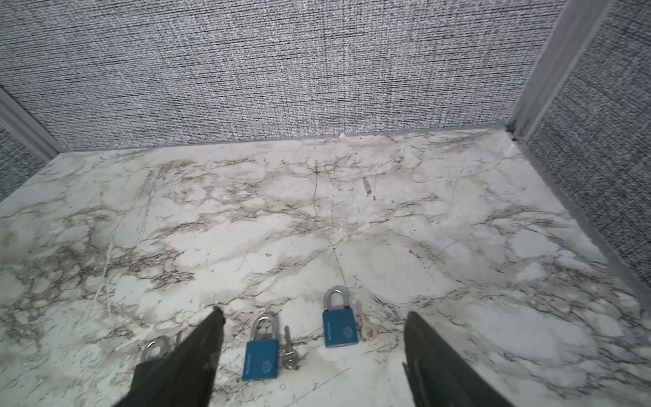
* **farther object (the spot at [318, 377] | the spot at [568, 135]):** the spot at [568, 135]
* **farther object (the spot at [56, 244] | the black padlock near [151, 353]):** the spot at [56, 244]
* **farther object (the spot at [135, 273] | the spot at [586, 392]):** the spot at [135, 273]
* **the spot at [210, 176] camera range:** 487mm
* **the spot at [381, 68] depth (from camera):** 464mm
